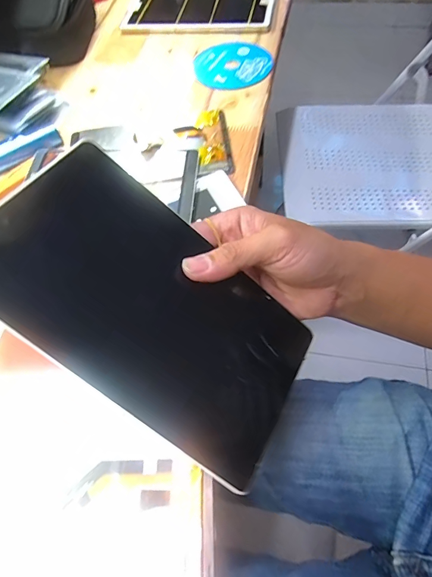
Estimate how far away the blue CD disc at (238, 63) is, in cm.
54.4
